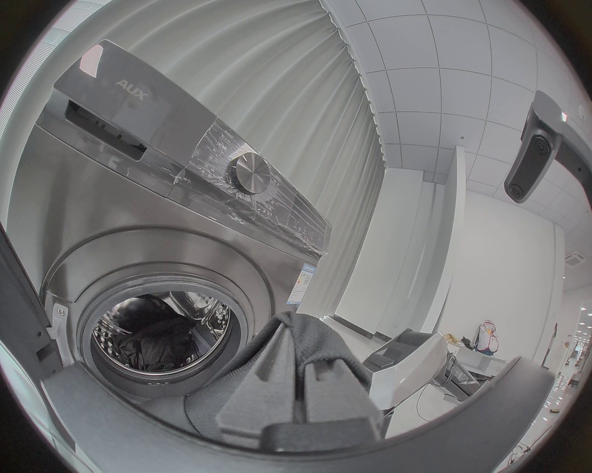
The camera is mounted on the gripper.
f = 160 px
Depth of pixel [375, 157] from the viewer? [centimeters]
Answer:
208cm
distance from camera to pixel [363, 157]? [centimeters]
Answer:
179cm
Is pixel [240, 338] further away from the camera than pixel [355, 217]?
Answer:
nope
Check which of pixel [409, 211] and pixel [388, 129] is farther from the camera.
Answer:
pixel [409, 211]
